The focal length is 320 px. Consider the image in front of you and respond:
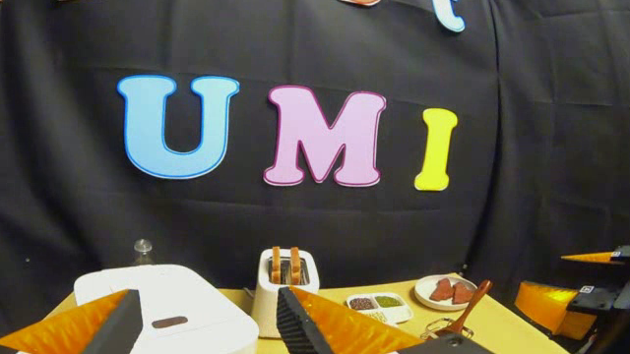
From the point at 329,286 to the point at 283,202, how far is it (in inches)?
12.61

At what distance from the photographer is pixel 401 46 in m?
0.87

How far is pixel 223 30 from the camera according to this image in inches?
29.53

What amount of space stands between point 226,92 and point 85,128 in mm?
401

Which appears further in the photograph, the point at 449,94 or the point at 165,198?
the point at 449,94

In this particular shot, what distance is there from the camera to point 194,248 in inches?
31.02

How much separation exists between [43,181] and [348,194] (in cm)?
85.0

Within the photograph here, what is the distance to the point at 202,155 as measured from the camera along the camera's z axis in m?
0.77

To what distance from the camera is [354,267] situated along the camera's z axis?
0.89m

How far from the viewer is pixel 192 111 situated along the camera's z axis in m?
0.75

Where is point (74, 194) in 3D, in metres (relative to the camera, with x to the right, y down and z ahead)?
(-0.611, 0.066, 0.639)

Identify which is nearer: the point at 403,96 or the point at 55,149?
the point at 55,149

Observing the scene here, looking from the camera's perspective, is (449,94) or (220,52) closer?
(220,52)

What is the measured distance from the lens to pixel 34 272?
608mm

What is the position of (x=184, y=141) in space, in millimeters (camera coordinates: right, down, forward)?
(-332, -104, 751)

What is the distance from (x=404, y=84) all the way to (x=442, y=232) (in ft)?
1.67

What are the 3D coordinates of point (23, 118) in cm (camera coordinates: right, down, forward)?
(-77.1, -17.2, 56.1)

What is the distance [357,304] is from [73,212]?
31.45 inches

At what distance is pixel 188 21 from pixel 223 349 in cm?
85.8

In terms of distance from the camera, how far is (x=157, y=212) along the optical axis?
744 mm

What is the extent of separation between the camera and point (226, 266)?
82.4cm
